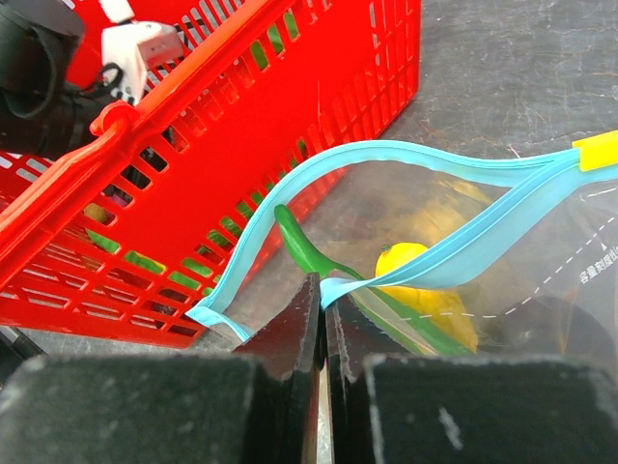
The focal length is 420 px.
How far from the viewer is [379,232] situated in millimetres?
408

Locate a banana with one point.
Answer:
(403,259)

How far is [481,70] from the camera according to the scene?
45.9 cm

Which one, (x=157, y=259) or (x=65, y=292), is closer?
(x=65, y=292)

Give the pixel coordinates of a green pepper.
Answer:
[306, 251]

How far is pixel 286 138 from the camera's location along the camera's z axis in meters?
0.33

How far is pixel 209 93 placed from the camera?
251 mm

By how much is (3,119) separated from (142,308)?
0.536 feet

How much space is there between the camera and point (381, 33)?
13.64 inches

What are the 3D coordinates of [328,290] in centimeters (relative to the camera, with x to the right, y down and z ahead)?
(0.6, 1.7, 12.5)

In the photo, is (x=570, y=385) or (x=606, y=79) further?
(x=606, y=79)

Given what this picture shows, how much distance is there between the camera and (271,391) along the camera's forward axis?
4.3cm

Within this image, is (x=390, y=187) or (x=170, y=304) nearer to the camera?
(x=170, y=304)

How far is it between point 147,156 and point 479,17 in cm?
44.2

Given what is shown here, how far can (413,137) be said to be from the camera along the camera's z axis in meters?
0.45

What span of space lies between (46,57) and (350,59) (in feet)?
0.70

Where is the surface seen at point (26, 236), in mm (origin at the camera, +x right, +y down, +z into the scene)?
(-141, 2, 213)

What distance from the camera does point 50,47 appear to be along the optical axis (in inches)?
10.92

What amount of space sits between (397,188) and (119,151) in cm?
27.7
